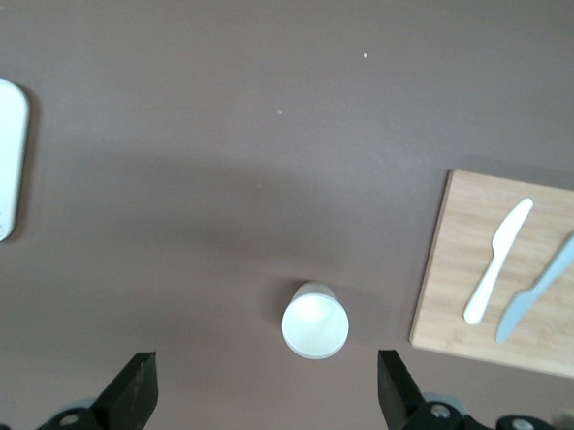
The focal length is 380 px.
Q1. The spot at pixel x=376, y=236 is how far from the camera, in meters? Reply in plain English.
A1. Looking through the camera, the spot at pixel x=376, y=236 is about 0.494m away.

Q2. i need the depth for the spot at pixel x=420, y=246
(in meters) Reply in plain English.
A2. Looking through the camera, the spot at pixel x=420, y=246 is about 0.492m away.

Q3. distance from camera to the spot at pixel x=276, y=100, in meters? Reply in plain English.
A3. The photo places the spot at pixel x=276, y=100 at a depth of 0.481m.

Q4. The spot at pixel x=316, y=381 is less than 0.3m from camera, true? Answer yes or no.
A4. No

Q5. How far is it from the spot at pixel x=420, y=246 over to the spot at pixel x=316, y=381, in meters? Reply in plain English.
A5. As the crow flies, the spot at pixel x=420, y=246 to the spot at pixel x=316, y=381 is 0.237m.

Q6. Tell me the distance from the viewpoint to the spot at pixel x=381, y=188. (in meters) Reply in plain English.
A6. In this image, the depth of the spot at pixel x=381, y=188 is roughly 0.486m.

